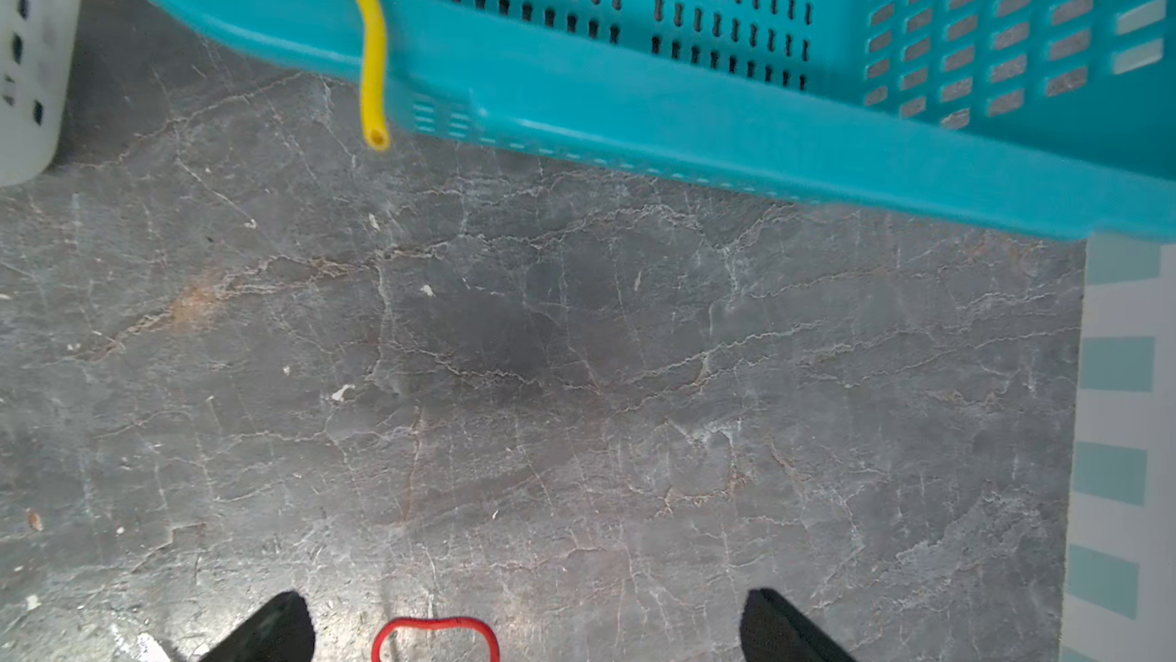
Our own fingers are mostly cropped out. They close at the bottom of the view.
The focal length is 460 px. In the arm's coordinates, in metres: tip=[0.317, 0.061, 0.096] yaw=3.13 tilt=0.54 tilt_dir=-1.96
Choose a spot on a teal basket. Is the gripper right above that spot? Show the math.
Teal basket: at (989, 99)
Spot straight below the gripper: (482, 513)
Error right in the image ≈ 0.168 m
Error up in the image ≈ 0.142 m
Image right, in the arm's axes = (cos(yaw), sin(yaw)) = (cos(3.13), sin(3.13)) = (-1.000, 0.012)
Image up, in the arm's axes = (-sin(yaw), cos(yaw)) = (-0.012, -1.000)
Move = error right * image right + error up * image up = 0.168 * (-1.000, 0.012) + 0.142 * (-0.012, -1.000) = (-0.170, -0.140) m
Goal = tip + move = (0.317, 0.061) + (-0.170, -0.140) = (0.147, -0.079) m
Length of the move = sqrt((-0.170)^2 + (-0.140)^2) = 0.220 m
Lined up (within 0.02 m)? 0.220 >= 0.02, so no
